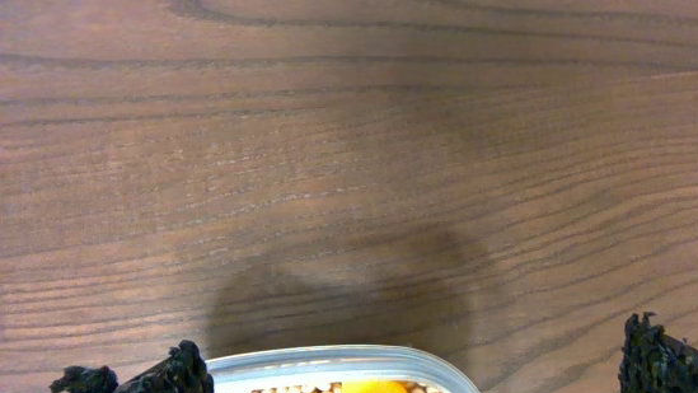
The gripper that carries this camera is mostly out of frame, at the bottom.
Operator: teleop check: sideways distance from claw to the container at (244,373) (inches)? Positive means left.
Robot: 2.4
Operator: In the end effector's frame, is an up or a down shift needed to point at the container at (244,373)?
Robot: down
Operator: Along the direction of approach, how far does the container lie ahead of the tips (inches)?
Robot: 1.9
